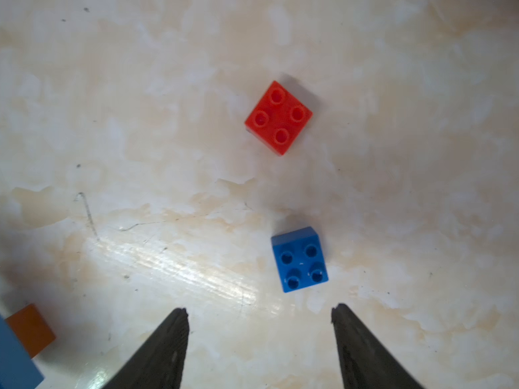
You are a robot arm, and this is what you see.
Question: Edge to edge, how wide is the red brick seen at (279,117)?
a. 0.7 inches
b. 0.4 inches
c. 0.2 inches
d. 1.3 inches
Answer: d. 1.3 inches

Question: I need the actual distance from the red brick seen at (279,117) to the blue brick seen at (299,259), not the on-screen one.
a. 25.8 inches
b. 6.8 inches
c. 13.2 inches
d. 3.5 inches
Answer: d. 3.5 inches

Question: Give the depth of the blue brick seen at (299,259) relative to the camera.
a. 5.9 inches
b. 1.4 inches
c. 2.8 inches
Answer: a. 5.9 inches

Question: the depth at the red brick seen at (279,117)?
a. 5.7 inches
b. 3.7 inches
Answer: a. 5.7 inches

